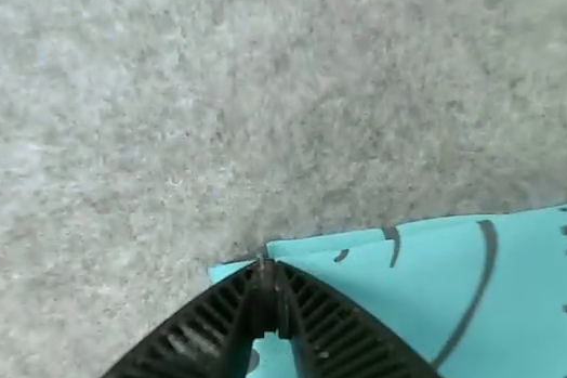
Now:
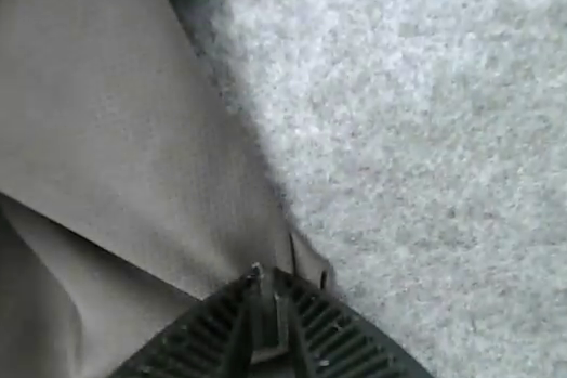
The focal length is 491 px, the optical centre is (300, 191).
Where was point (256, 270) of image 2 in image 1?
moved
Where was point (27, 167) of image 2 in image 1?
out of view
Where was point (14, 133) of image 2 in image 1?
out of view
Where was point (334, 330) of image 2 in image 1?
on the gripper
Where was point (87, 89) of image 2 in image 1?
out of view
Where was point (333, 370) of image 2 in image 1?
on the gripper
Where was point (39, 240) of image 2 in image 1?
out of view
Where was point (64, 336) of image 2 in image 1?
out of view
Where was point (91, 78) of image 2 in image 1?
out of view
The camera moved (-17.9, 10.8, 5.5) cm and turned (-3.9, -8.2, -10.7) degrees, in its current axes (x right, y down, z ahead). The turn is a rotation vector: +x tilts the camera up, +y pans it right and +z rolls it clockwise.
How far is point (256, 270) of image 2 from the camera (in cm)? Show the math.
In image 1: it moved, so can't triangulate
Depth ≈ 11.5 cm
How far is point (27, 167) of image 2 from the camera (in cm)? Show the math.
In image 1: out of view, so can't triangulate
Depth ≈ 10.8 cm
